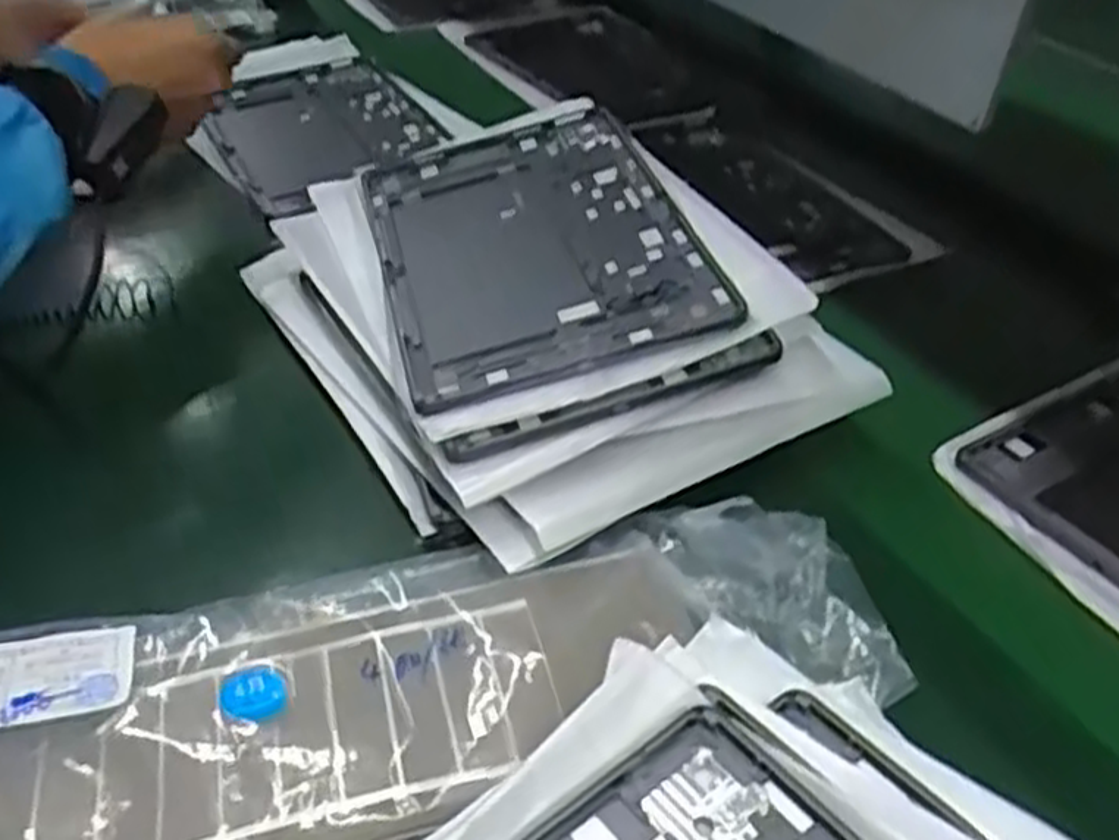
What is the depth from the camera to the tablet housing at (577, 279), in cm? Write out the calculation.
Edge pixels: (410, 400), (747, 306)
True span parallel to the image plane ≈ 19.6 cm
Span in pixels = sqrt((747 - 410)^2 + (400 - 306)^2) = 350 px
Focal length ≈ 1040 px
Distance from the camera = focal length * true span / span in pixels = 1040 * 19.6 / 350 = 58.2 cm
